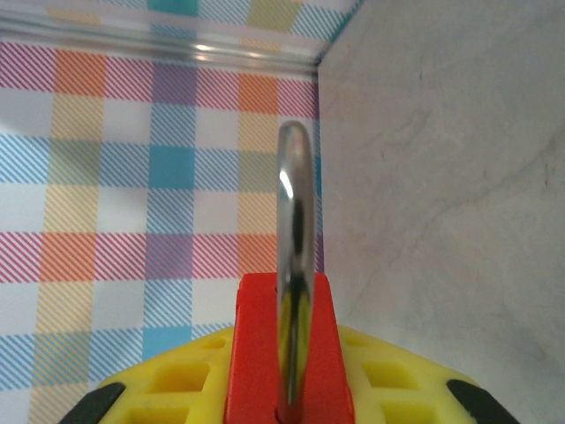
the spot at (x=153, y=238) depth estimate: 663 millimeters
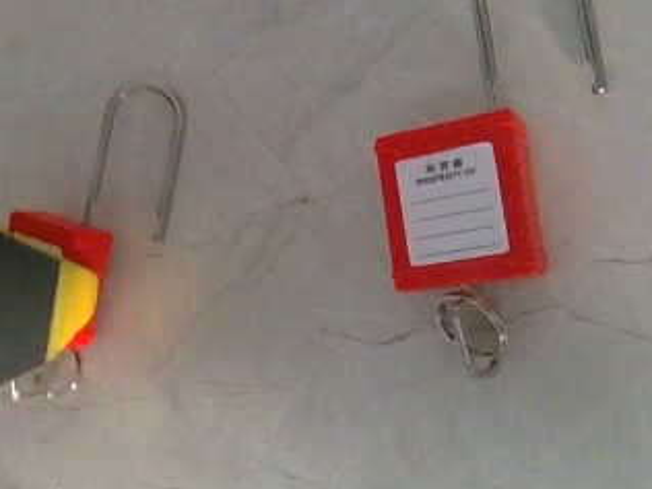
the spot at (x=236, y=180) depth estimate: 282 millimeters
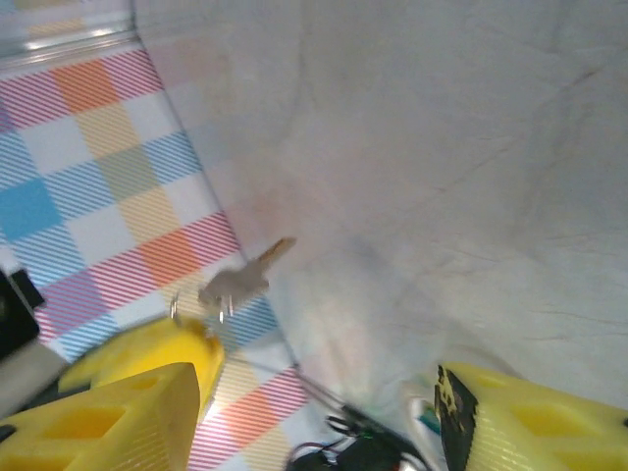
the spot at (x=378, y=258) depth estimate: 325 millimeters
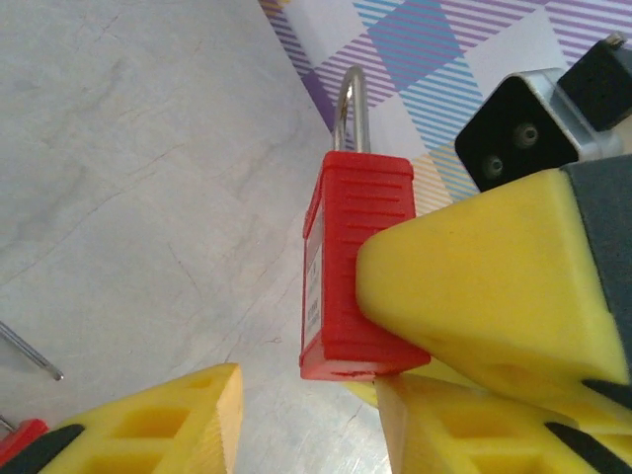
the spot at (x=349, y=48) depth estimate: 511 millimeters
